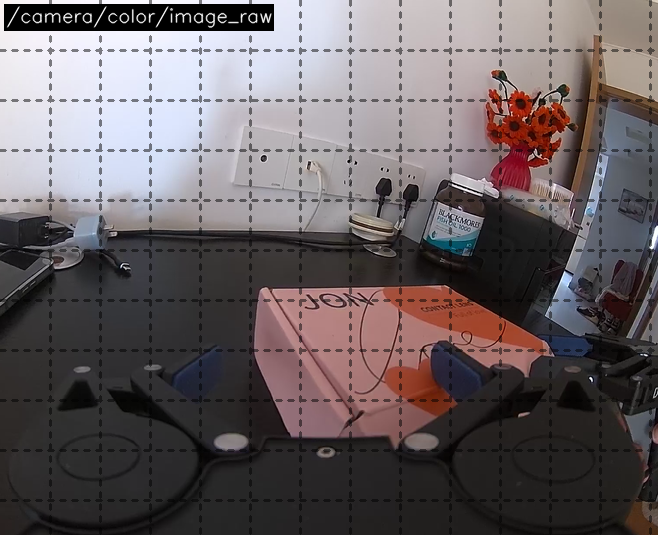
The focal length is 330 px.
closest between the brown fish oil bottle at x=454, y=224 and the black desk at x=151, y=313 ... black desk
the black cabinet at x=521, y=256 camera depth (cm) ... 53.6
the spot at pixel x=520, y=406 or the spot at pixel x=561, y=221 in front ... spot at pixel x=520, y=406
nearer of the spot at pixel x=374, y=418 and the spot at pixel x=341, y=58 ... spot at pixel x=374, y=418
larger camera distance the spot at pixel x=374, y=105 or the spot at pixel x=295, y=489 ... spot at pixel x=374, y=105
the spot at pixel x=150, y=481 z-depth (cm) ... 4.3
